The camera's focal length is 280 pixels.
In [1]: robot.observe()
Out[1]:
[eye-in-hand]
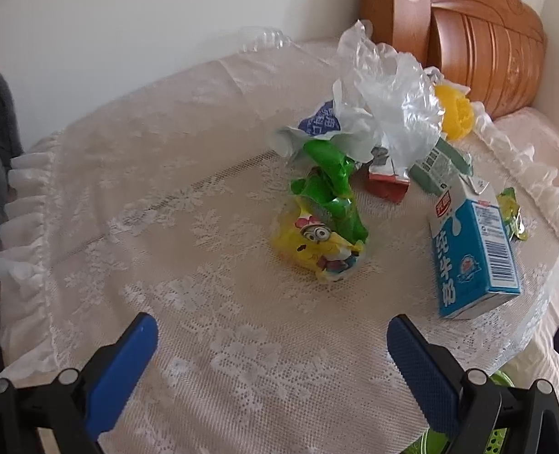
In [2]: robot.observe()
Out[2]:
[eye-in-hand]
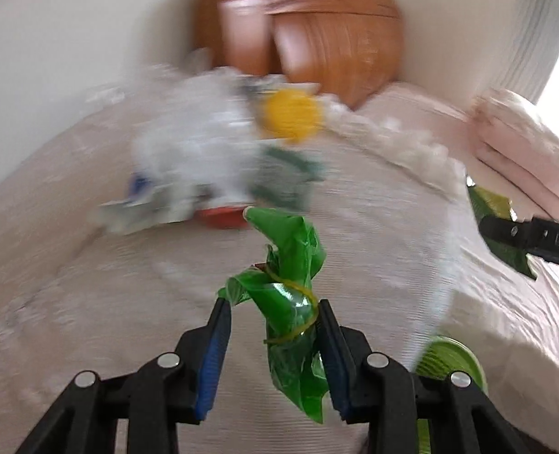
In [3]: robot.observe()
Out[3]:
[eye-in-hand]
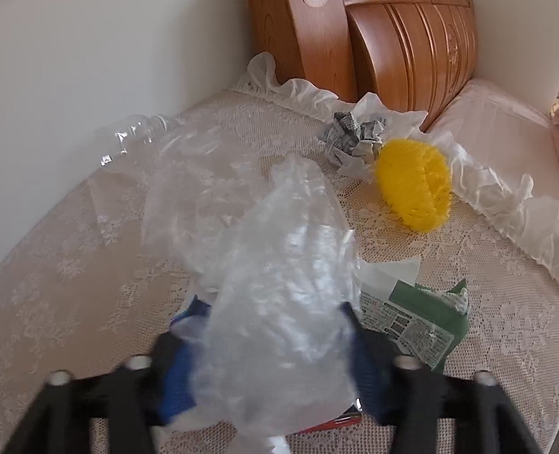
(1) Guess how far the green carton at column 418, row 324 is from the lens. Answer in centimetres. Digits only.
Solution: 13.6
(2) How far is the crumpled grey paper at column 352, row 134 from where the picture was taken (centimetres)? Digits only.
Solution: 23.5
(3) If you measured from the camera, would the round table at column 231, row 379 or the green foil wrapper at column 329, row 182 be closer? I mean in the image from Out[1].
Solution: round table
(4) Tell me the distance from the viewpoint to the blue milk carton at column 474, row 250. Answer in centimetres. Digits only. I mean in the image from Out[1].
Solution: 16.7
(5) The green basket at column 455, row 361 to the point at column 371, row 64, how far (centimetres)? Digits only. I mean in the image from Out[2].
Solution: 111.1
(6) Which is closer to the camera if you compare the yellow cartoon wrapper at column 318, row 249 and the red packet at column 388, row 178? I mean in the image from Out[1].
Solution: yellow cartoon wrapper
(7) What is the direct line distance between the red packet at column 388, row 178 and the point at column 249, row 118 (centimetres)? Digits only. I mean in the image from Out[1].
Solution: 18.6
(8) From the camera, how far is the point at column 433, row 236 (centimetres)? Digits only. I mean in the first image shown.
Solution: 23.3
